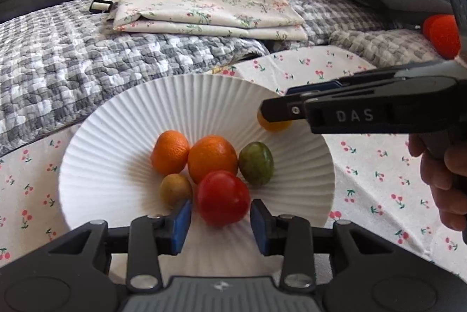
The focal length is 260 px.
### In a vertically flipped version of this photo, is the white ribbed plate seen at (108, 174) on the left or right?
Left.

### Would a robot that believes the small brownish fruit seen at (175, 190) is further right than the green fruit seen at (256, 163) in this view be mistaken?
Yes.

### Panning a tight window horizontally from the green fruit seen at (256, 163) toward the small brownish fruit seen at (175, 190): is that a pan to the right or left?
Left.

